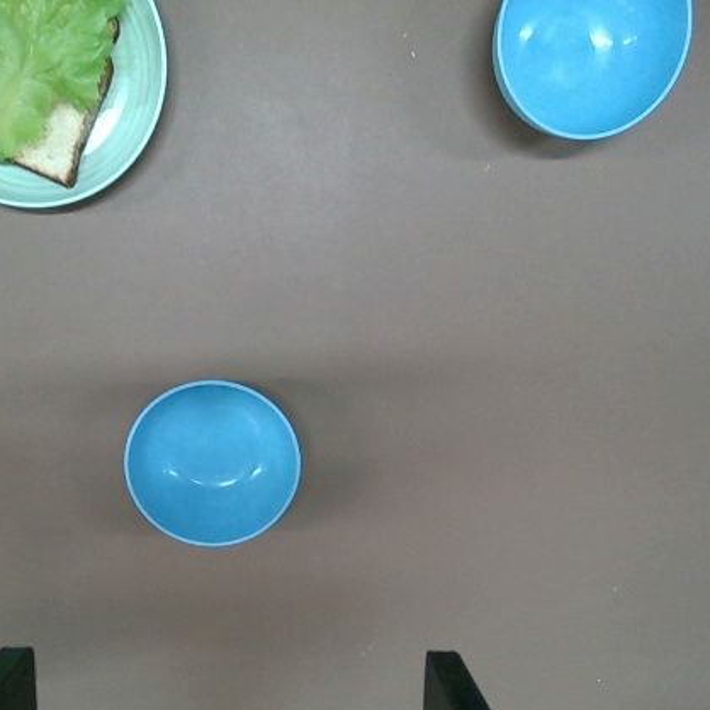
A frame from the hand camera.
Is the blue bowl at 211,462 too wide for a 31 cm grip?
Answer:
No.
answer left or right: which way must the blue bowl at 211,462 move to be horizontally centred in the image?
Answer:
Right.
